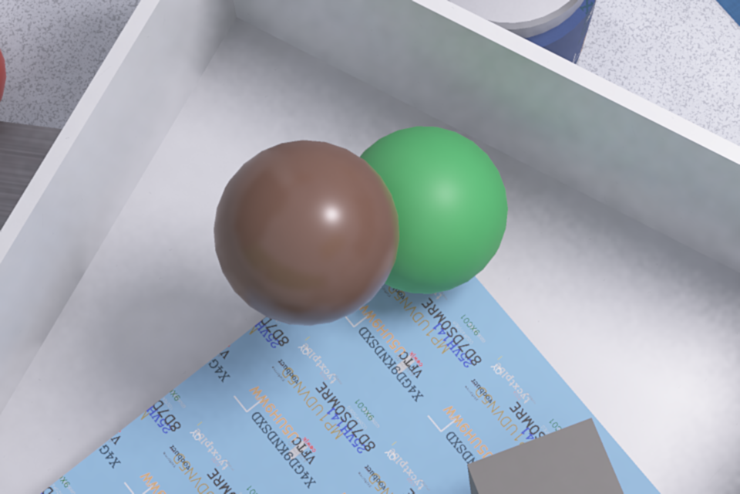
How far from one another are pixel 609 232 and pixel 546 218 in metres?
0.027

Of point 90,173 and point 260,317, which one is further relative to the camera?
point 260,317

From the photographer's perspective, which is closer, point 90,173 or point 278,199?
point 278,199

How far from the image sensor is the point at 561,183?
2.896ft

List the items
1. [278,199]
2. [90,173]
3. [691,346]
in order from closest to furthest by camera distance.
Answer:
[278,199] → [90,173] → [691,346]

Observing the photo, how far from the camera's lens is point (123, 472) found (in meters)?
0.822

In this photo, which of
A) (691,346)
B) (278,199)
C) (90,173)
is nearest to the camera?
(278,199)

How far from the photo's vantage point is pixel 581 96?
0.780m

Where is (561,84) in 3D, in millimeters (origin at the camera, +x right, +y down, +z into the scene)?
(73, -62, 780)

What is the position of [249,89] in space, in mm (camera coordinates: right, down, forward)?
(-53, -68, 893)

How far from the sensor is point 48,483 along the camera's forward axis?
33.35 inches

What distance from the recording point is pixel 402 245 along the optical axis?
788 millimetres

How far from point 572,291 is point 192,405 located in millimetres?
169

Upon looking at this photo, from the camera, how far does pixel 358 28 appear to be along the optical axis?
837mm

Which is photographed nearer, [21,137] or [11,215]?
[11,215]

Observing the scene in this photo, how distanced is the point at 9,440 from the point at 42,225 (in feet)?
0.386

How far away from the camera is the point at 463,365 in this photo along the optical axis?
0.834 metres

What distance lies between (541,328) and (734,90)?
0.138 metres

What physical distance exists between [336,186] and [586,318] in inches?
6.79

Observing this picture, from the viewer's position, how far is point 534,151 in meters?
0.865

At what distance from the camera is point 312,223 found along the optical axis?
2.404ft

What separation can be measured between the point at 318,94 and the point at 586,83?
161 mm

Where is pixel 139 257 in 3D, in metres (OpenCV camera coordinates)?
(-0.098, 0.004, 0.873)
